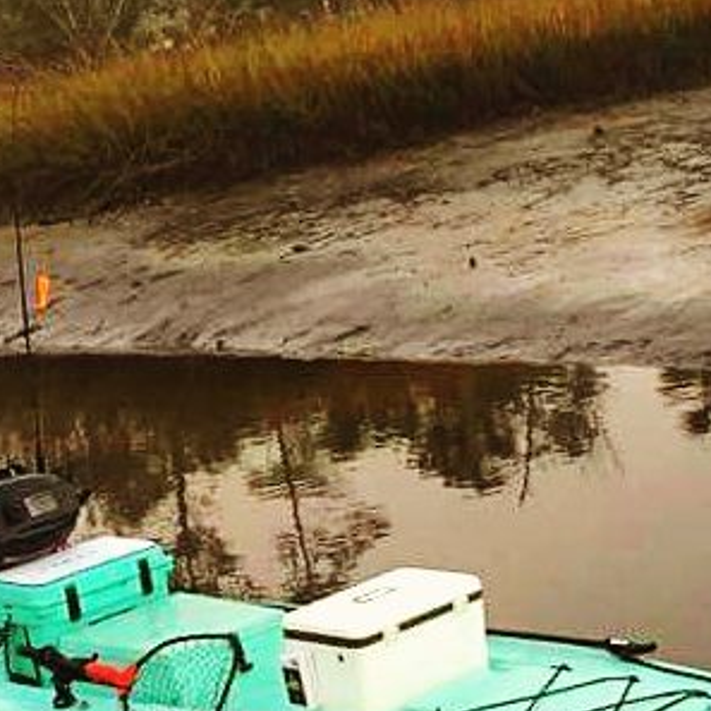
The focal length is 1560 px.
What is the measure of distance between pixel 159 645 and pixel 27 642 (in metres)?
0.68

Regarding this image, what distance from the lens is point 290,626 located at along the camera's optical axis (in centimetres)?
363

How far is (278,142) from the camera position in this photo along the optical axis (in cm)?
1177

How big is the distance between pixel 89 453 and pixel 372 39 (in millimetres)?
4266

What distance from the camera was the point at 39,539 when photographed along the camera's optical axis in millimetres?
4737

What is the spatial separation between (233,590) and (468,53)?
244 inches

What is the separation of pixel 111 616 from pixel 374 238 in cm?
582

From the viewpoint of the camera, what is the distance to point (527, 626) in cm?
473

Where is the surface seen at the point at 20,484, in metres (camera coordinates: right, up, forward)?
(-1.02, -0.39, 4.76)

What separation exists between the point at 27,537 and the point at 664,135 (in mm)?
6312

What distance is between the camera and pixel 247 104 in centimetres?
1181

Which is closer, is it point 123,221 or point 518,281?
point 518,281

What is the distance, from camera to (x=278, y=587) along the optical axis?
5.47m

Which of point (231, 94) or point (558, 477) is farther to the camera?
point (231, 94)

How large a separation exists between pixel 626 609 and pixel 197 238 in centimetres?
689

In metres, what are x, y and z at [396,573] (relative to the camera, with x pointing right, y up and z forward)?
(0.10, -0.54, 3.81)

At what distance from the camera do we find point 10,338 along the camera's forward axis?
11.1 m

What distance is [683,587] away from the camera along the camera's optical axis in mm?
4862

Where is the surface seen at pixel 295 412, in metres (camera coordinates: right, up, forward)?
(-0.31, -0.30, 8.05)

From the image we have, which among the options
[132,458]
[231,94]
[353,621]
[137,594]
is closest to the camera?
[353,621]

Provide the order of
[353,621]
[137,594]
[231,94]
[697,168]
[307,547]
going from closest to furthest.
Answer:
[353,621], [137,594], [307,547], [697,168], [231,94]

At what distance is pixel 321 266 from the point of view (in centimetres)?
993

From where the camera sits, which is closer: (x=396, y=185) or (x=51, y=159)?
(x=396, y=185)
